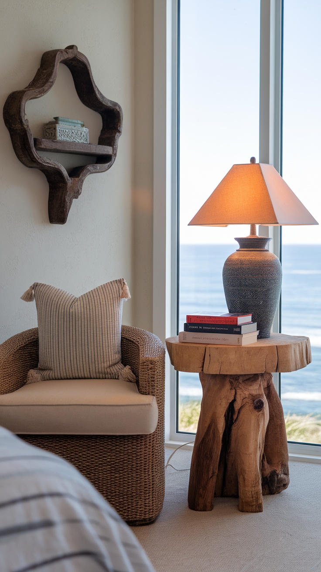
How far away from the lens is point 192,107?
120 inches

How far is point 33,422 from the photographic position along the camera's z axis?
6.30 ft

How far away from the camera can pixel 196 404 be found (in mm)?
3123

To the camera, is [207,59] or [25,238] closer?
[25,238]

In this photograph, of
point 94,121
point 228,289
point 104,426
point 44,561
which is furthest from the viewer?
point 94,121

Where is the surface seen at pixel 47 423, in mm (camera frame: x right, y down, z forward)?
(-394, 478, 1923)

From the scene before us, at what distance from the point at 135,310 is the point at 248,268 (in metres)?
1.07

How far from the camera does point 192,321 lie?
87.7 inches

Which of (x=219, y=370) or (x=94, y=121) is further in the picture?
(x=94, y=121)

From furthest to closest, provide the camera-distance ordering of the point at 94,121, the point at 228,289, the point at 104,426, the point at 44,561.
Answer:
the point at 94,121
the point at 228,289
the point at 104,426
the point at 44,561

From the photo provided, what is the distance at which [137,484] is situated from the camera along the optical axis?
2035mm

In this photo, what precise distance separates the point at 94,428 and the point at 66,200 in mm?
1127

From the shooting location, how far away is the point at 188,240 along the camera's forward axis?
3.10m

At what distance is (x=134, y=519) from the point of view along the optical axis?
206cm

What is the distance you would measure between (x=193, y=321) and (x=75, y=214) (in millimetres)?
942

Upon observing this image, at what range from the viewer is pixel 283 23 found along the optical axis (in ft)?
9.28

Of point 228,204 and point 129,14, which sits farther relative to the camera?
point 129,14

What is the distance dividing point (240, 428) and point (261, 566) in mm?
536

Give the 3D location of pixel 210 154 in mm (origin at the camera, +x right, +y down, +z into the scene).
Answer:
(273, -719, 3018)

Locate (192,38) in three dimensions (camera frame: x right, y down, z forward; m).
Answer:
(0.18, -1.36, 3.03)

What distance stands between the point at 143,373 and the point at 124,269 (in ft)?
3.77

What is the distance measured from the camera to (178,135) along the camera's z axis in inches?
122

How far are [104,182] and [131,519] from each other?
5.57 feet
